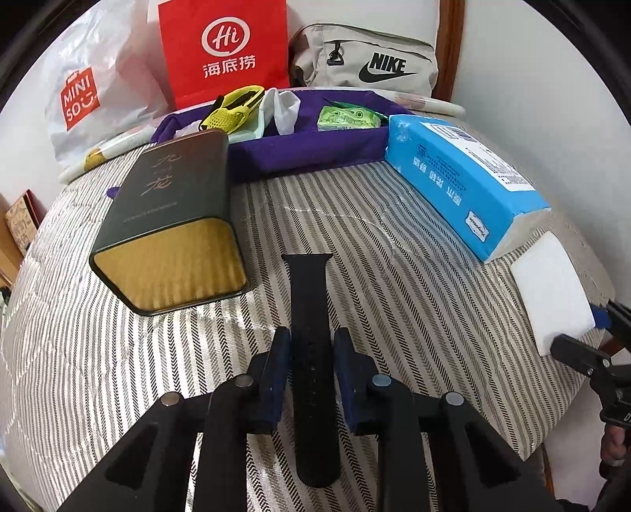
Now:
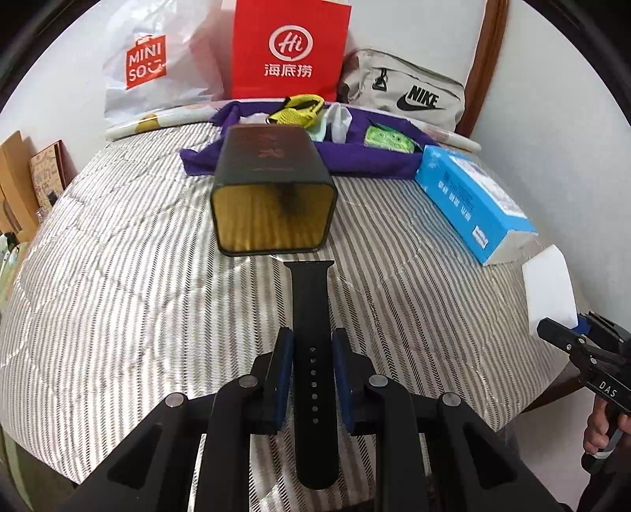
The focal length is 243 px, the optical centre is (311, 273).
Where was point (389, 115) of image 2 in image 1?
[349, 90]
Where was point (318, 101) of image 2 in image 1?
[256, 92]
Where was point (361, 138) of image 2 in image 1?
[315, 122]
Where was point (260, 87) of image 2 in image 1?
[202, 91]
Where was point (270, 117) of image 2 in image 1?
[202, 124]
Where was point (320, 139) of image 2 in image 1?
[259, 135]
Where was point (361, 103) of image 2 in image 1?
[318, 83]
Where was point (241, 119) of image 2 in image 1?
[177, 133]
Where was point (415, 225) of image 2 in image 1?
[390, 222]
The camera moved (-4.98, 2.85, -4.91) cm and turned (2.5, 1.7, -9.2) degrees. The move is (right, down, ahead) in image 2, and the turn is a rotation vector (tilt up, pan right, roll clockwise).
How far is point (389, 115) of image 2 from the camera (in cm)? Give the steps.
Same point in image 1: (349, 90)
Lens distortion: too large to triangulate
Depth ≈ 39.2 cm
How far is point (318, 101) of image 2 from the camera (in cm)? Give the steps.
Same point in image 1: (256, 92)
Lens distortion: too large to triangulate
Depth ≈ 29.0 cm
